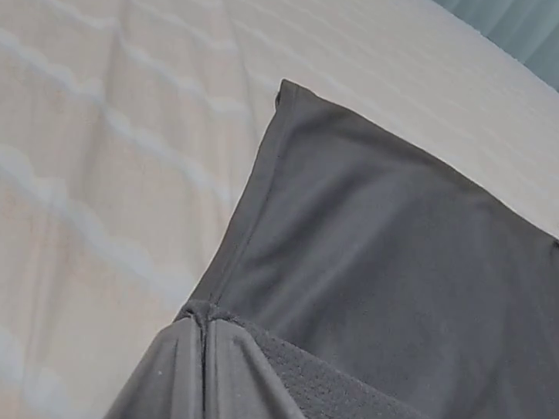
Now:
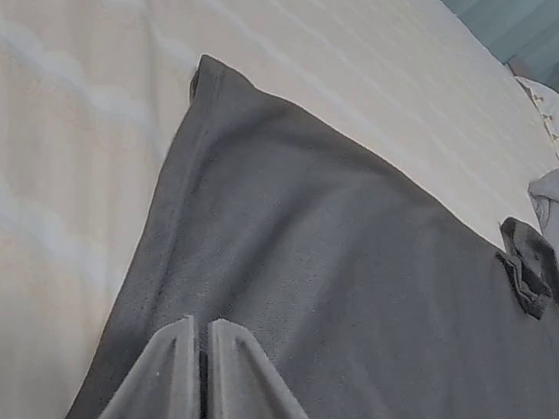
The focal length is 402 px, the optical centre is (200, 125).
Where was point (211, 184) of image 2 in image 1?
[294, 153]
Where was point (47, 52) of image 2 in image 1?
[180, 76]
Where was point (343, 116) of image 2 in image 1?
[396, 129]
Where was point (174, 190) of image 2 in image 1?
[270, 154]
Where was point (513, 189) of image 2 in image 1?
out of view
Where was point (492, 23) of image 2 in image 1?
[558, 64]
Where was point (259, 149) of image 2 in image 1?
[327, 138]
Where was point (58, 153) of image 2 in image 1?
[194, 130]
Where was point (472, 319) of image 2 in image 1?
[529, 285]
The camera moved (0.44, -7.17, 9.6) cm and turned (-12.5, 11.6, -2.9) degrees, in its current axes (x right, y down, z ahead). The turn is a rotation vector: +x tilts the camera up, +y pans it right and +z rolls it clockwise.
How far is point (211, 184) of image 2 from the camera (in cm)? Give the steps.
In image 1: (294, 153)
Lens distortion: small
Without the rotation = (294, 153) rotated by (12.5, -11.6, 2.9) degrees = (212, 68)
Parallax in y = 68 − 184 = -116 px
Pixels from centre = 68 − 125 = -57 px
Depth = (focal length × move down − pixels from centre × move ahead) ÷ parallax = (402 × (-7.17) − (-57) × 9.6) ÷ (-116) = (-2882.34 − (-547.2)) ÷ (-116) = -2335.14 ÷ (-116) = 20.1 cm
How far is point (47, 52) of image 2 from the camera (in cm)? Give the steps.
In image 1: (180, 76)
Lens distortion: too large to triangulate
Depth ≈ 19.9 cm
